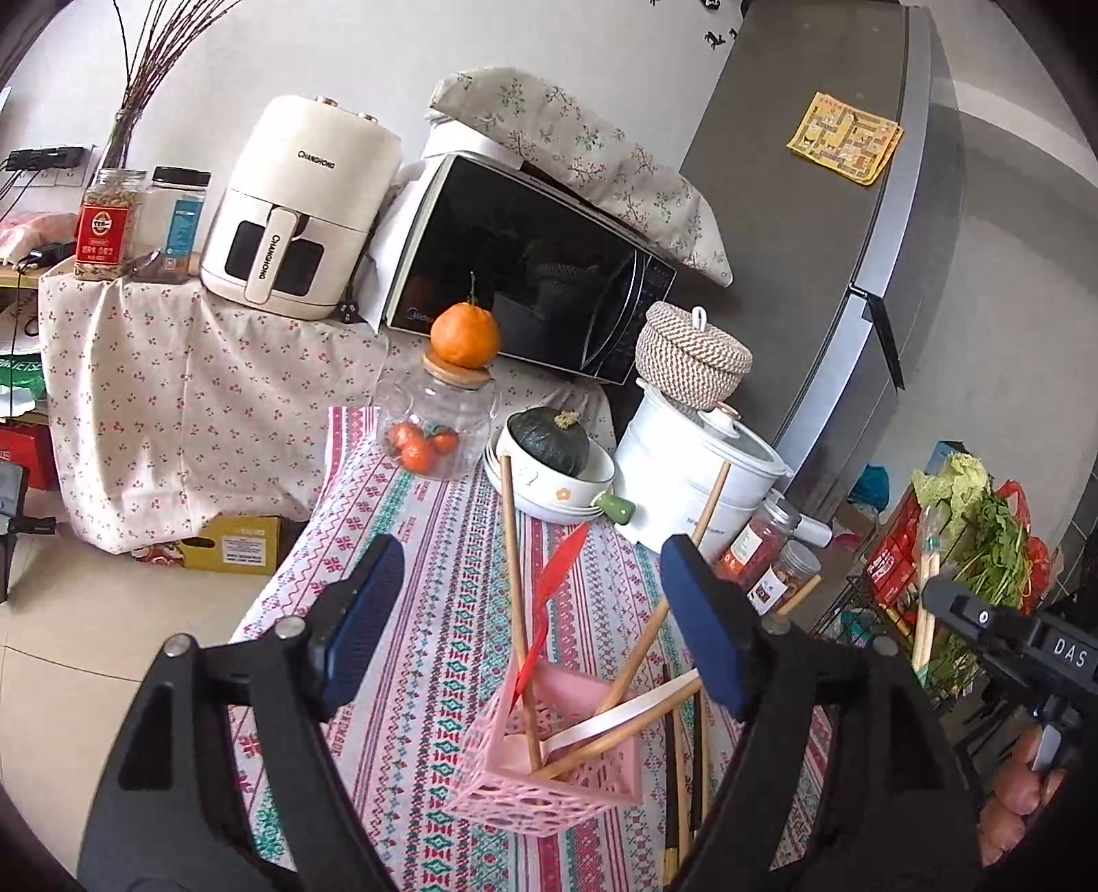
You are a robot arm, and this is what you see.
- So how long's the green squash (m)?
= 0.101
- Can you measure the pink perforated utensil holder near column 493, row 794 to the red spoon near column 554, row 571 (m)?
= 0.120
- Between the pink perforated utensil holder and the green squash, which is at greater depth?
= green squash
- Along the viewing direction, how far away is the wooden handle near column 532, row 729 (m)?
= 0.183
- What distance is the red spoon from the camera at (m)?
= 0.185
